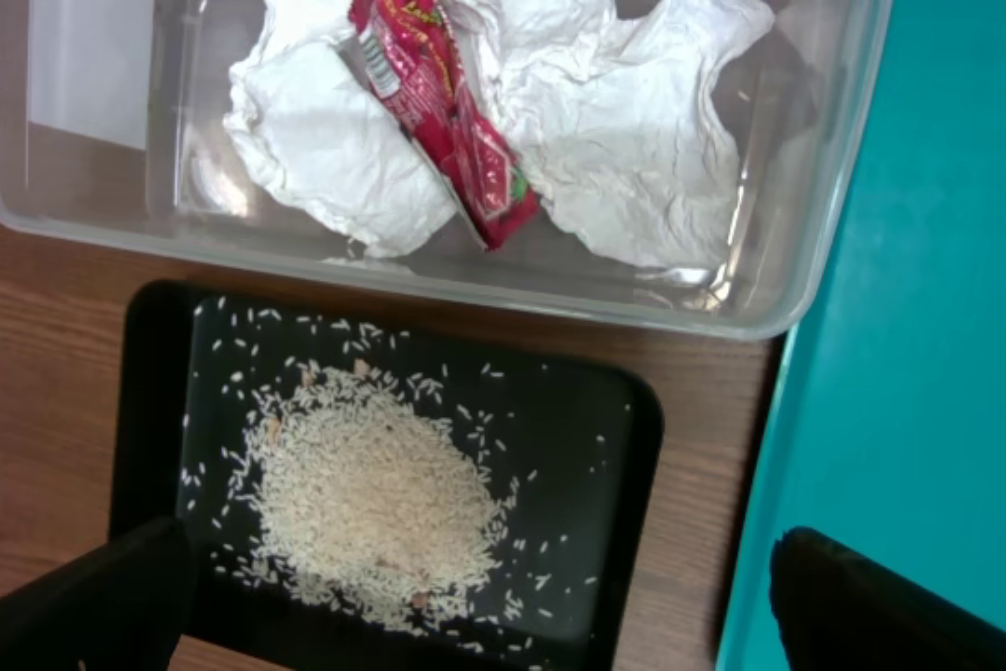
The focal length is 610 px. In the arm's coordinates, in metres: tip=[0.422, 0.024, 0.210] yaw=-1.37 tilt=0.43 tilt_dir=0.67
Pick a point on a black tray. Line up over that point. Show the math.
Black tray: at (572, 401)
Going straight down, the gripper lands at: (568, 373)
Error right in the picture ≈ 0.003 m
Error up in the picture ≈ -0.015 m
Picture right, in the arm's axes = (cos(yaw), sin(yaw)) = (cos(-1.37), sin(-1.37)) = (0.199, -0.980)
Picture up, in the arm's axes = (-sin(yaw), cos(yaw)) = (0.980, 0.199)
Move = error right * picture right + error up * picture up = 0.003 * (0.199, -0.980) + (-0.015) * (0.980, 0.199) = (-0.014, -0.006) m
New position = tip + move = (0.422, 0.024) + (-0.014, -0.006) = (0.408, 0.018) m
Length of the move = sqrt((-0.014)^2 + (-0.006)^2) = 0.015 m
Lined up to begin with (within 0.02 m)? 0.015 < 0.02, so yes
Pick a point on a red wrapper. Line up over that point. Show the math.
Red wrapper: at (407, 40)
Going straight down, the gripper lands at: (568, 373)
Error right in the picture ≈ -0.071 m
Error up in the picture ≈ 0.150 m
Picture right, in the arm's axes = (cos(yaw), sin(yaw)) = (cos(-1.37), sin(-1.37)) = (0.199, -0.980)
Picture up, in the arm's axes = (-sin(yaw), cos(yaw)) = (0.980, 0.199)
Move = error right * picture right + error up * picture up = -0.071 * (0.199, -0.980) + 0.150 * (0.980, 0.199) = (0.133, 0.099) m
New position = tip + move = (0.422, 0.024) + (0.133, 0.099) = (0.555, 0.123) m
Length of the move = sqrt(0.133^2 + 0.099^2) = 0.166 m
Lined up to begin with (within 0.02 m)? 0.166 >= 0.02, so no
